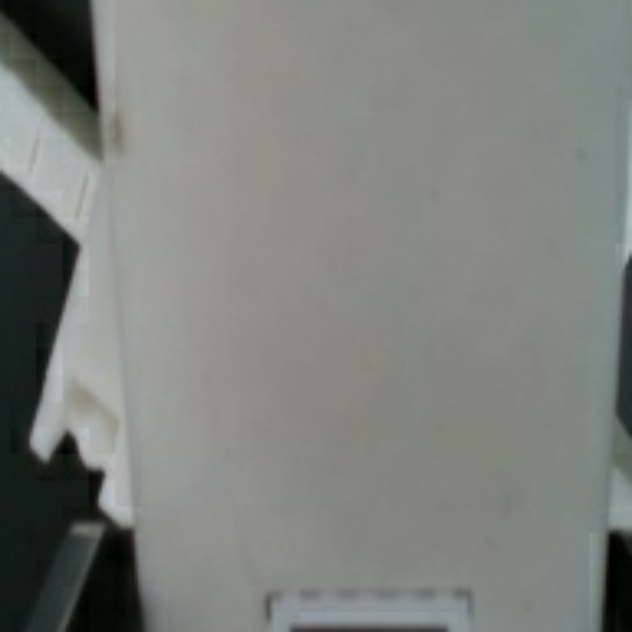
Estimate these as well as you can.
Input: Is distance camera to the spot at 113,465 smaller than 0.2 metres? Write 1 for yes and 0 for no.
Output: 1
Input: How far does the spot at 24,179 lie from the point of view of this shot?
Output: About 0.206 metres.
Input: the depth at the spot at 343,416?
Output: About 0.068 metres.
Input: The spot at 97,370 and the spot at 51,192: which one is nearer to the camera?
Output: The spot at 97,370.
